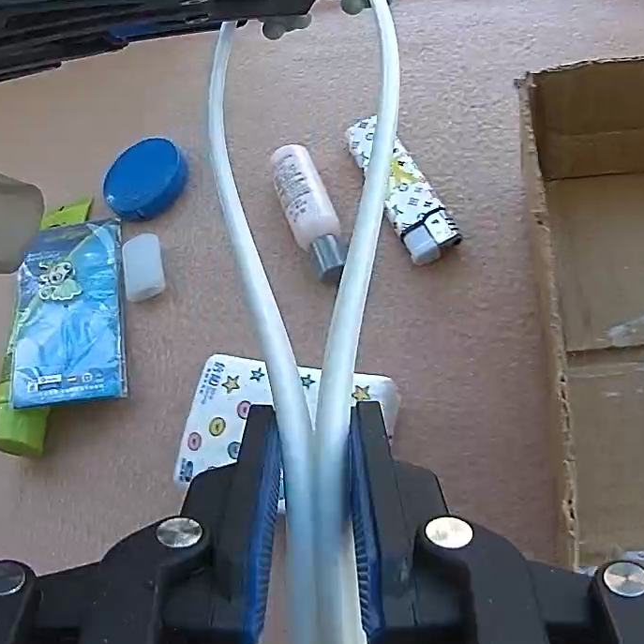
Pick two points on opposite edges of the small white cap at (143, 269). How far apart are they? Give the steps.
Real span ≈ 3.4 cm
Opposite edges: (139, 233), (147, 300)
Span in the image = √((147 - 139)² + (300 - 233)²) = 67 px
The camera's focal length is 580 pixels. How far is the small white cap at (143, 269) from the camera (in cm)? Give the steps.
Depth = focal length × real span / span in the image = 580 × 3.4 / 67 = 29.4 cm
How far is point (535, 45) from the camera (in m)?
0.28
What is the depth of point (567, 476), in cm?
13.1
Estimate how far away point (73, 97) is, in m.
0.39
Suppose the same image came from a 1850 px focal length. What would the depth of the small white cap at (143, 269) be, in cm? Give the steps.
Depth = focal length × real span / span in the image = 1850 × 3.4 / 67 = 93.9 cm
